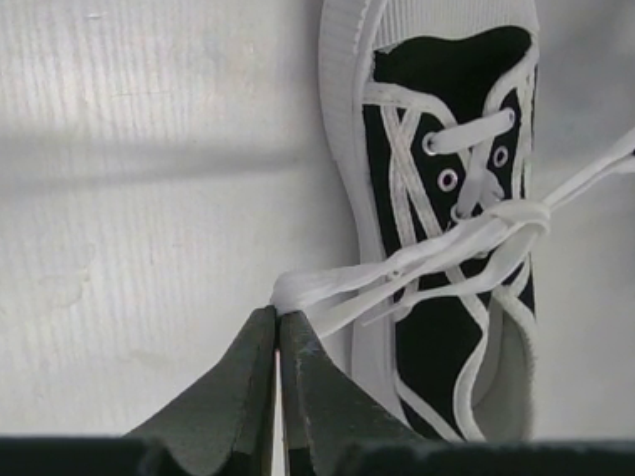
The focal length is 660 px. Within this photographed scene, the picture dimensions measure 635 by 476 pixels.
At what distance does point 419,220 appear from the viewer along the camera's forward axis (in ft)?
0.871

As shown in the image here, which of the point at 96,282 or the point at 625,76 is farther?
the point at 625,76

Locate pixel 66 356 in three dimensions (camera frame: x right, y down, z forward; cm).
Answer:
(-9.7, 4.6, 24.8)

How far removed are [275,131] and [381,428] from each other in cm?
20.3

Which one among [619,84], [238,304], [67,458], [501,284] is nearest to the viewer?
[67,458]

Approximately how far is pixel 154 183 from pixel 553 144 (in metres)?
0.236

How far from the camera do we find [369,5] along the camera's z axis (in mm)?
241

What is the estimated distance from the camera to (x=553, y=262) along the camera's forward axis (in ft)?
1.360

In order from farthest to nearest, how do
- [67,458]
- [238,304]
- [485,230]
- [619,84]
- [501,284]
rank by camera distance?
[619,84]
[238,304]
[501,284]
[485,230]
[67,458]

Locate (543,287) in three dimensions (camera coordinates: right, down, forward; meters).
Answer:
(0.141, 0.031, 0.417)

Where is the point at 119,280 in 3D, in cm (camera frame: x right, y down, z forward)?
(-7.7, 1.7, 25.2)

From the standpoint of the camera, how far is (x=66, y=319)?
244mm

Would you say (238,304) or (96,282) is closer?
(96,282)

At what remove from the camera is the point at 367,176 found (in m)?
0.268

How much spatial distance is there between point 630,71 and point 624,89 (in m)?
0.011

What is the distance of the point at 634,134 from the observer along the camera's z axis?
28.4 cm

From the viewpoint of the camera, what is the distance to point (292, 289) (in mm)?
146

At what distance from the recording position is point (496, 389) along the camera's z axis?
0.291m

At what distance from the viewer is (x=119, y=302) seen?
0.835 ft

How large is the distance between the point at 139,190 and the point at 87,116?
0.034 m

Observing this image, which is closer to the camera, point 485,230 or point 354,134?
point 485,230

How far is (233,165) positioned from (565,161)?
217 millimetres

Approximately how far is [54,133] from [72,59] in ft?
0.084
